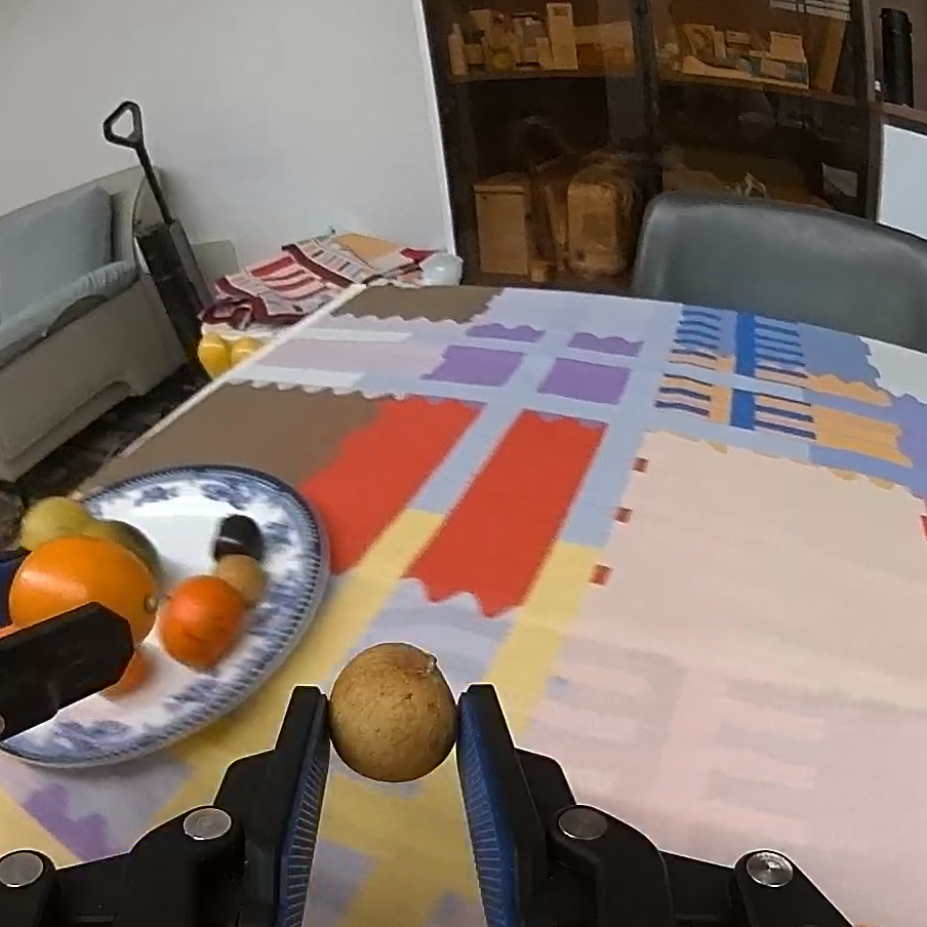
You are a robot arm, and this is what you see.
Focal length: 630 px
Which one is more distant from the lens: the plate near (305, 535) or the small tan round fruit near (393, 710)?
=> plate
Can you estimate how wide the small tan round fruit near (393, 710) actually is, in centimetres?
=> 2.4
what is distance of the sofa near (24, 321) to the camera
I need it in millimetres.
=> 1542
